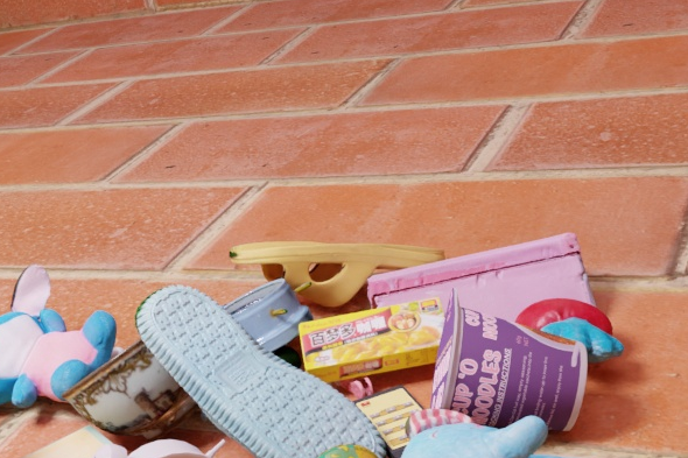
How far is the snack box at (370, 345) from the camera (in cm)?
111.4
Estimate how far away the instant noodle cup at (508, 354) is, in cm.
97.8
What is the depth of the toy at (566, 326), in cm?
105.9
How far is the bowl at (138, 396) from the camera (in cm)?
109.5
